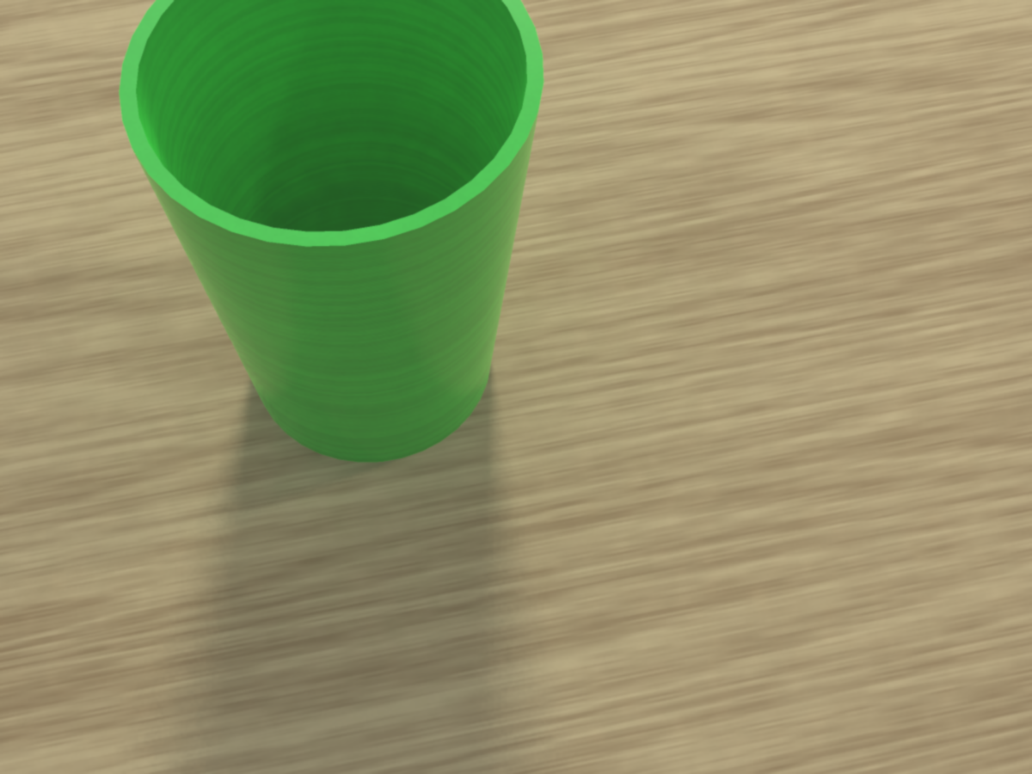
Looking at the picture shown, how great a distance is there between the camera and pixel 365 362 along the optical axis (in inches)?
13.66

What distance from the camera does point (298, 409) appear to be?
1.229 feet

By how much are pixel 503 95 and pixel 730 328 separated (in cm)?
9.3

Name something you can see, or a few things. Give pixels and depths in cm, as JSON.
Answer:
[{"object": "cup", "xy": [344, 159], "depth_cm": 38.9}]

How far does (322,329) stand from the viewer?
334 mm

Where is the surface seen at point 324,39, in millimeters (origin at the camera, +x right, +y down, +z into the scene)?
(-39, -70, 362)

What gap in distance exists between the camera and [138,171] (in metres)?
0.436

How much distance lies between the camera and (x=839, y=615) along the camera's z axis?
37.4 cm

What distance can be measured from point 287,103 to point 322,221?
0.122ft

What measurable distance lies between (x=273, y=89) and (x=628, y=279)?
0.098 metres

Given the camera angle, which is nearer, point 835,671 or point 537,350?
point 835,671

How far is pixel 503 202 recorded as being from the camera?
324 millimetres

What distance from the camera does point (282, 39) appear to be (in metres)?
0.359

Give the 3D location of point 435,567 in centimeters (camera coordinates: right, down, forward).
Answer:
(-1.7, 3.8, 38.1)

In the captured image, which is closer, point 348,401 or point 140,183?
point 348,401

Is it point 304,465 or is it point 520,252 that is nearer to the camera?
point 304,465

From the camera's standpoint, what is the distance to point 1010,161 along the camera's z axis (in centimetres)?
43.5

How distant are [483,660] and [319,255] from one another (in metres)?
0.104
